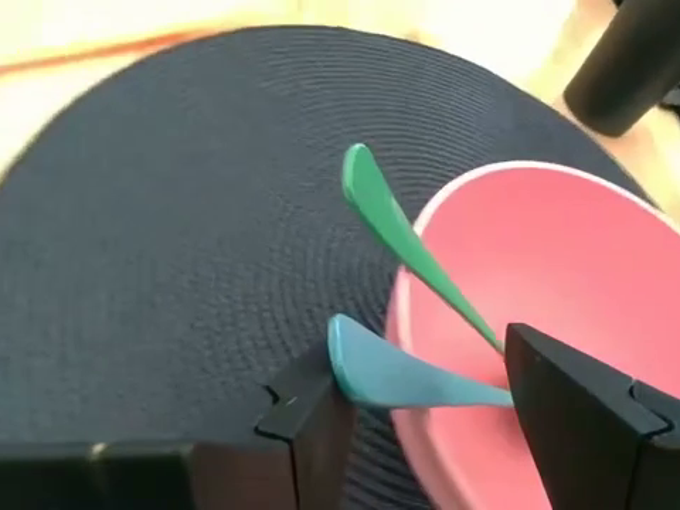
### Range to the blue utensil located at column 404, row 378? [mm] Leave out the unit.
99

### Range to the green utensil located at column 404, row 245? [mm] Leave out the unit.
125

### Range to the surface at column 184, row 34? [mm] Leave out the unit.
271

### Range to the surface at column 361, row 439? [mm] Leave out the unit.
175

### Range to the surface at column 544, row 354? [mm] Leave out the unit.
82

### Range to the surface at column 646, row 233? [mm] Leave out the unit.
181

